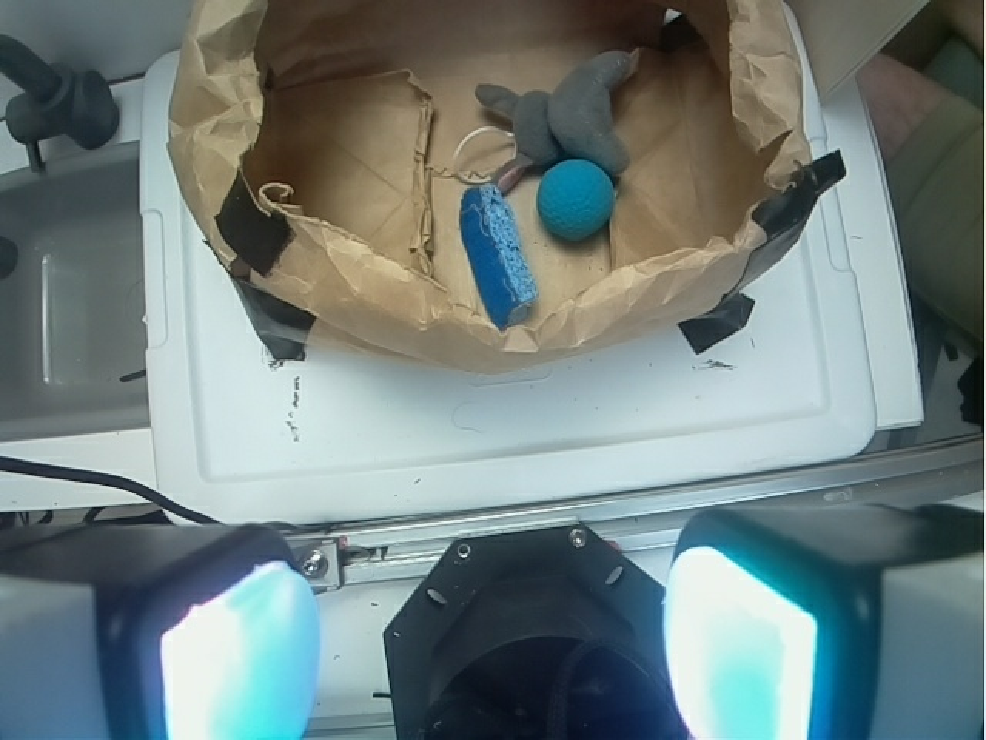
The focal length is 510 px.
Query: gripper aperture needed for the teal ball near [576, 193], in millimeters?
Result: Around 38 mm.
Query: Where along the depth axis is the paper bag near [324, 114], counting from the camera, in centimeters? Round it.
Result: Around 29 cm.
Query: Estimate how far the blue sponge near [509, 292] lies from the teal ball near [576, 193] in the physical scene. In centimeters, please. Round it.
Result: Around 6 cm.
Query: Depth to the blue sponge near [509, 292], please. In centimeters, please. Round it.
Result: Around 26 cm.
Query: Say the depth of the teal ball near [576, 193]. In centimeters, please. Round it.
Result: Around 25 cm.
